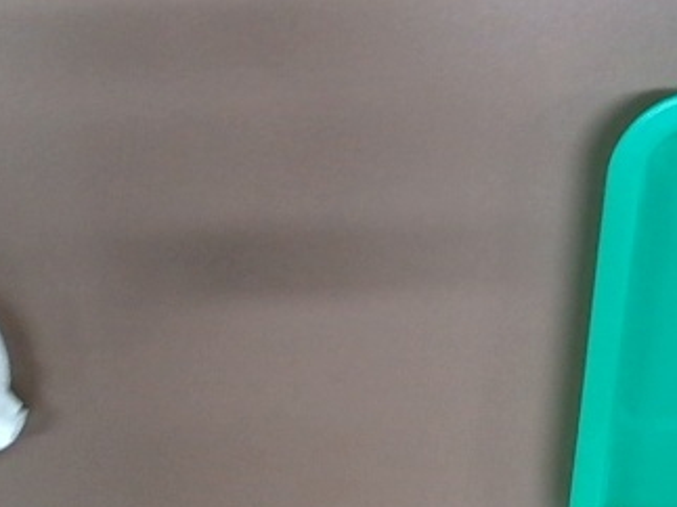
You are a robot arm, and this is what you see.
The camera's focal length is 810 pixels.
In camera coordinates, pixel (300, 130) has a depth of 35.6 cm.
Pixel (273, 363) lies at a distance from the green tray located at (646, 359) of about 17.8 cm.
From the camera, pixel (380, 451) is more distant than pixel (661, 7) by 7.9 cm.
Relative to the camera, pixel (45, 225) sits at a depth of 38.0 cm.
